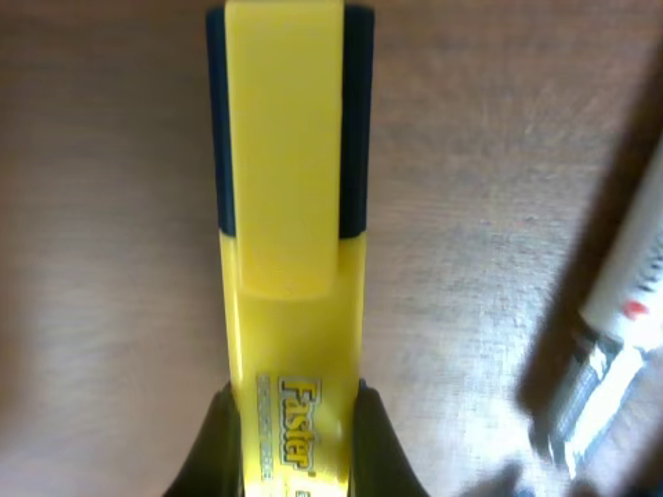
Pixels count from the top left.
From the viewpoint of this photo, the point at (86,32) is 95 mm away.
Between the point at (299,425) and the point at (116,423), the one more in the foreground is the point at (299,425).
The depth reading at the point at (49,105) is 102 mm.
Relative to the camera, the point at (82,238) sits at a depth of 117 mm.
